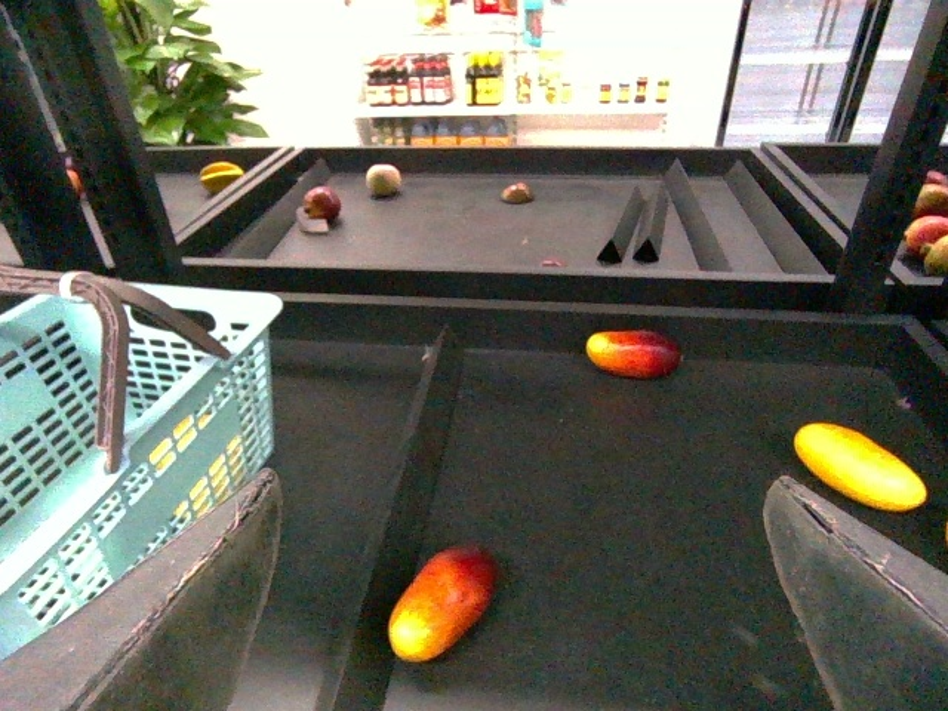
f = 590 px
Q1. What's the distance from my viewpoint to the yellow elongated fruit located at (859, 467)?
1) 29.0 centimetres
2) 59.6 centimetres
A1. 2)

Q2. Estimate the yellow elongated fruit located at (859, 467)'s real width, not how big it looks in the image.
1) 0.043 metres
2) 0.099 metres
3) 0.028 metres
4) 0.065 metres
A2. 4)

